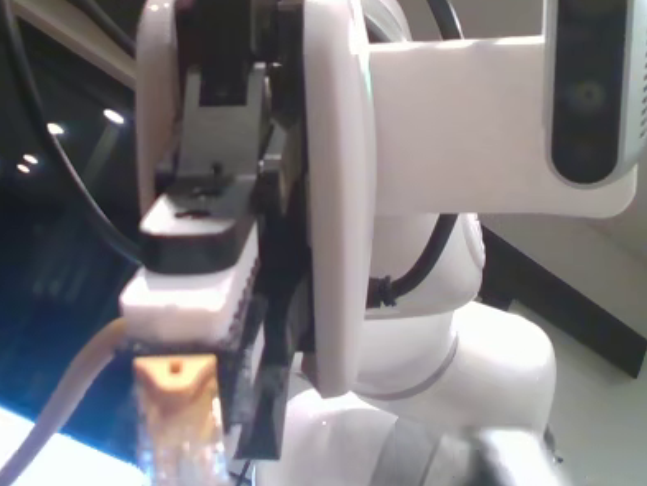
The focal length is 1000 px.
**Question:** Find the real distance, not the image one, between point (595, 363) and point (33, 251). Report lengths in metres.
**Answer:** Estimated: 1.98 m.

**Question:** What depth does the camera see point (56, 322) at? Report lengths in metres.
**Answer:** 3.38 m, roughly.

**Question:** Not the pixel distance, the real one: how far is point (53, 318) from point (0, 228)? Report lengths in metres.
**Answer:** ~0.36 m

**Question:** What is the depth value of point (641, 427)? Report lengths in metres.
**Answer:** 3.46 m from the camera.

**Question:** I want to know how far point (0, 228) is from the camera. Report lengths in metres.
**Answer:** Depth: 3.31 m.

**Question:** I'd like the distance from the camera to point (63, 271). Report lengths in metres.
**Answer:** Its depth is about 3.42 m.

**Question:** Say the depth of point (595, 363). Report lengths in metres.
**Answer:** 3.62 m.

